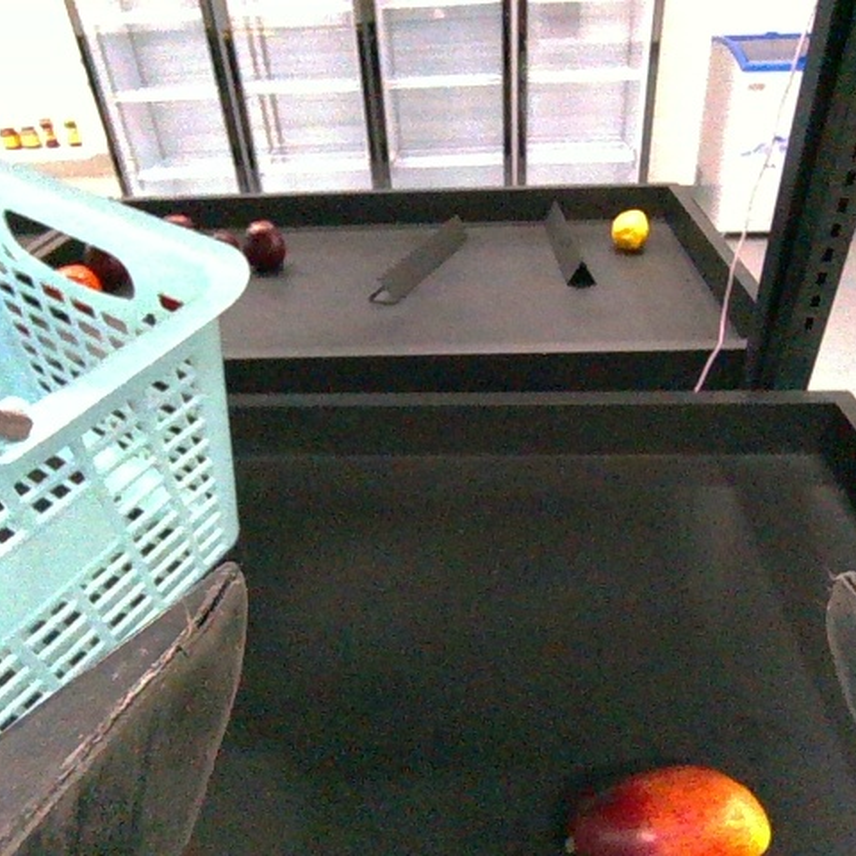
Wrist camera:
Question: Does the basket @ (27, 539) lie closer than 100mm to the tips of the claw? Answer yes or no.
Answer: no

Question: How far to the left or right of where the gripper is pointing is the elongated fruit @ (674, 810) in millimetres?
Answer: right 108

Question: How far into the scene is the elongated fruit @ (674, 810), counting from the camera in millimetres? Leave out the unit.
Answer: 420

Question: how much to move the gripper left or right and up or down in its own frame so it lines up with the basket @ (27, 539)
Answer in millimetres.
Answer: left 201 and down 118

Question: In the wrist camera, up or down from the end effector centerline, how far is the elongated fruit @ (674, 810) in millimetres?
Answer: down 334

